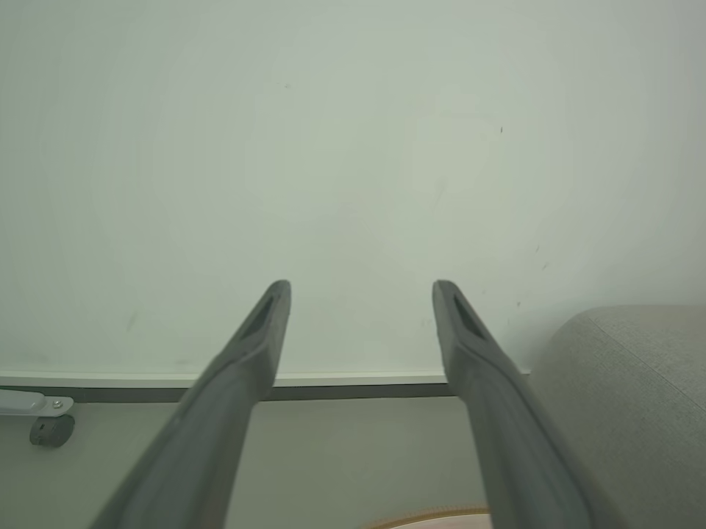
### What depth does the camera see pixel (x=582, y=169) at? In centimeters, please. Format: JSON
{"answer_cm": 64.3}

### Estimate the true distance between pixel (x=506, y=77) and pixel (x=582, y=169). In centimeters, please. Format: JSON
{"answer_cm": 23.1}

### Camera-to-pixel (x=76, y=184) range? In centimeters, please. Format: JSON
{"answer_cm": 53.0}

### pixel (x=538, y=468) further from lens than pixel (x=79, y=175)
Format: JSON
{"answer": false}

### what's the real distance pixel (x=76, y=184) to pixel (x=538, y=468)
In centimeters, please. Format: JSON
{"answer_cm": 66.3}

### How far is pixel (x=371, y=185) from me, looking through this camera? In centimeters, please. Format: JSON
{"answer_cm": 60.0}

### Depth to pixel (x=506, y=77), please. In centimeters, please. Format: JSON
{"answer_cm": 56.1}

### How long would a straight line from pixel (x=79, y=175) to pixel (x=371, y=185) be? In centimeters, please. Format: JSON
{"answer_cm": 44.1}

